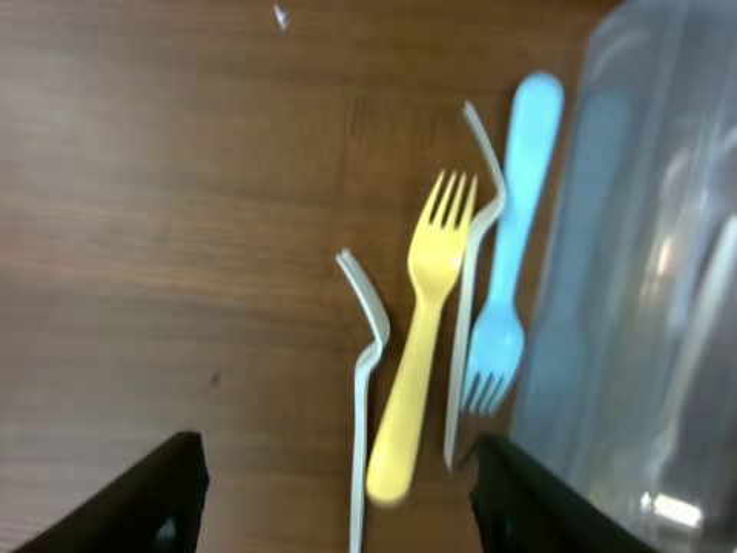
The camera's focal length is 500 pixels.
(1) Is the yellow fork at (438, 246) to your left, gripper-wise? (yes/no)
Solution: no
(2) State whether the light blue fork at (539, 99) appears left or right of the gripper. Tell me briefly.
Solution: Looks like right.
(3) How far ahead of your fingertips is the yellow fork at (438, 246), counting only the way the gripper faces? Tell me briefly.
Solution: Around 13.9 cm forward.
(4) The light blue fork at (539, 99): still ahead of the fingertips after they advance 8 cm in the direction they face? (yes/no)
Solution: yes
